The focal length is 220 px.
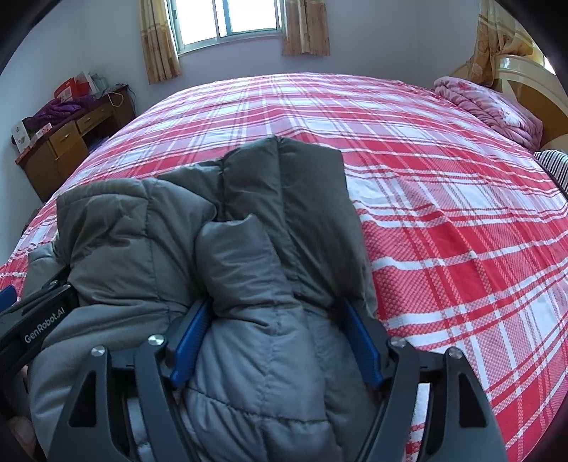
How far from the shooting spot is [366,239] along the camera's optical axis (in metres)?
0.145

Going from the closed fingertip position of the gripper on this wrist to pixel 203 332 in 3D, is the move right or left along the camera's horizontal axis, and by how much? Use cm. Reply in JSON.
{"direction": "left", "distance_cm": 3.5}

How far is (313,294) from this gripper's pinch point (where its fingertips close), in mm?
33

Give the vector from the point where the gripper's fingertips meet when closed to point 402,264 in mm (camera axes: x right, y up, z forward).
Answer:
(85, 22, 4)

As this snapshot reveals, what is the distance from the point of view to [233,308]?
0.093 meters

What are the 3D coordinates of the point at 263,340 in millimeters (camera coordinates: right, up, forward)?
(-5, -39, 82)

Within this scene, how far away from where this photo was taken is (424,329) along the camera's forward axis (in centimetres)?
10.2

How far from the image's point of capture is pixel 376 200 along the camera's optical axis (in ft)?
0.581

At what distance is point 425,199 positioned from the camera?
175 mm

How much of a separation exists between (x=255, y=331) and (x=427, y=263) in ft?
0.426

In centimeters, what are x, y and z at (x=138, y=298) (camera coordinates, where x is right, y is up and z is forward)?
(-7.1, -2.8, 9.3)

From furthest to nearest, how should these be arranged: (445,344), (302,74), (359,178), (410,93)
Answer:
(302,74)
(410,93)
(359,178)
(445,344)

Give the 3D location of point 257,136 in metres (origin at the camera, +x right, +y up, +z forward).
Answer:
(-0.028, 0.148, 0.277)

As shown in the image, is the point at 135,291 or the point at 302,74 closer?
the point at 135,291

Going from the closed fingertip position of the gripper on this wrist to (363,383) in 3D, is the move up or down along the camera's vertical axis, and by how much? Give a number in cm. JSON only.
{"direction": "down", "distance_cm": 2.2}

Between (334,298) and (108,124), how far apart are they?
2.172 m

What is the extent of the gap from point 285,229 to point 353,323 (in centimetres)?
5.5

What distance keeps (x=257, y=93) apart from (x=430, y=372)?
65.8 centimetres

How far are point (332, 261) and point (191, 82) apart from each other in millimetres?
2106

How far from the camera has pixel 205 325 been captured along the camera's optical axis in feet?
0.301

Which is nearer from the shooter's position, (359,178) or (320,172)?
(320,172)

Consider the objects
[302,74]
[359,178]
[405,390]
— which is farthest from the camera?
[302,74]

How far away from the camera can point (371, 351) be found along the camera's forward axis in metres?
0.069

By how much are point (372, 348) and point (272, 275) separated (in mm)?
53

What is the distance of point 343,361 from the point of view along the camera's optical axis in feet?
0.269

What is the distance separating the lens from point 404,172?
0.671 feet

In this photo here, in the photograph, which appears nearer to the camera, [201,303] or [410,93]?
[201,303]
